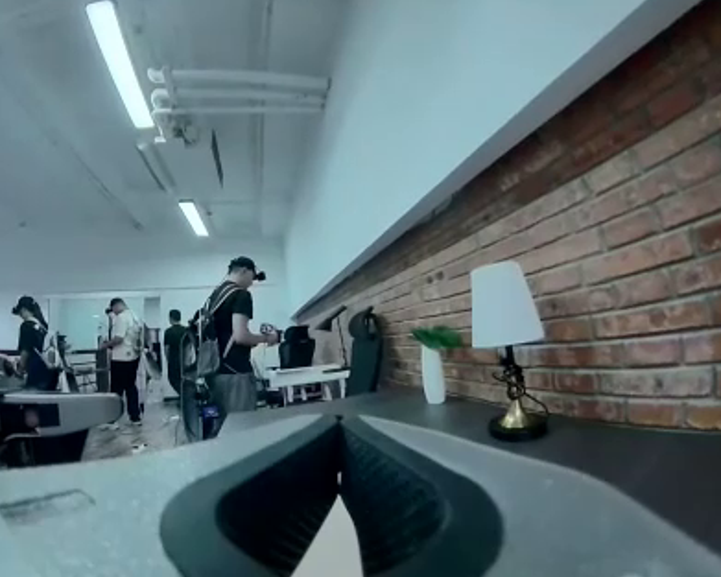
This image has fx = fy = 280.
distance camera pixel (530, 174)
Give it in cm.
64.7 centimeters.

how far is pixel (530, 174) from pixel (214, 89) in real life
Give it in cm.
226.8 centimeters.

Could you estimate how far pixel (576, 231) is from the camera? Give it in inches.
21.8 inches.

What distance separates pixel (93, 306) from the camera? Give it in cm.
399.7 centimeters.

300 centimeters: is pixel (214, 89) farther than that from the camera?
No.

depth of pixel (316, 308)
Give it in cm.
337.5 centimeters.

